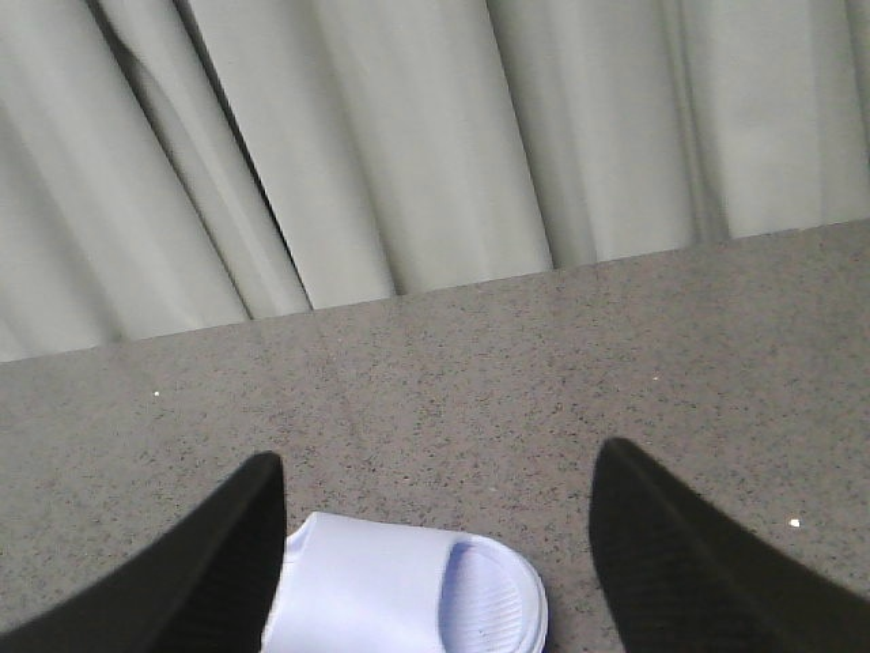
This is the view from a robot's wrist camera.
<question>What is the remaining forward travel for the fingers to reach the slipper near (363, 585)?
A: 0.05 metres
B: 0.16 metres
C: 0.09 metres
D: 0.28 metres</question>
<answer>B: 0.16 metres</answer>
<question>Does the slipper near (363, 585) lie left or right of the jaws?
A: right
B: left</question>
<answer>B: left</answer>
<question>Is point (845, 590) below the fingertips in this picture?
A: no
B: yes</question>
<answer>B: yes</answer>
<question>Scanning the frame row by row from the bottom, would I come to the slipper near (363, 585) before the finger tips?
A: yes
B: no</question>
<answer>A: yes</answer>
